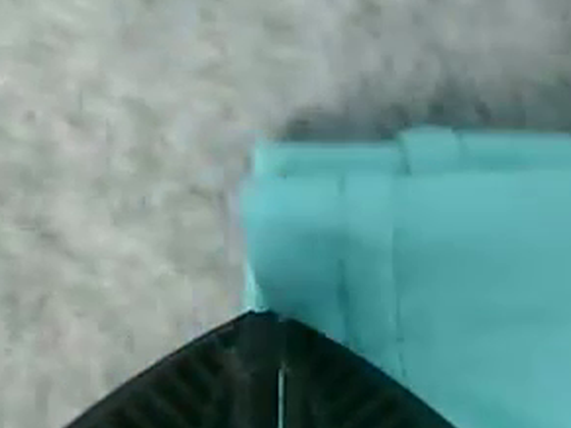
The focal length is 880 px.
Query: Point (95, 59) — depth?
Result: ~12.2 cm
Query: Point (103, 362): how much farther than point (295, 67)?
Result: ~2.2 cm
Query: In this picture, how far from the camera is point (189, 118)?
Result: ~12.4 cm
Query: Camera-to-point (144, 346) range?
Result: ~14.0 cm
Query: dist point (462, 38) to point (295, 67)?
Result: ~2.3 cm
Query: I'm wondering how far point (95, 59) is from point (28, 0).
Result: ~1.1 cm
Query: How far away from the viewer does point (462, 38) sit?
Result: ~11.7 cm
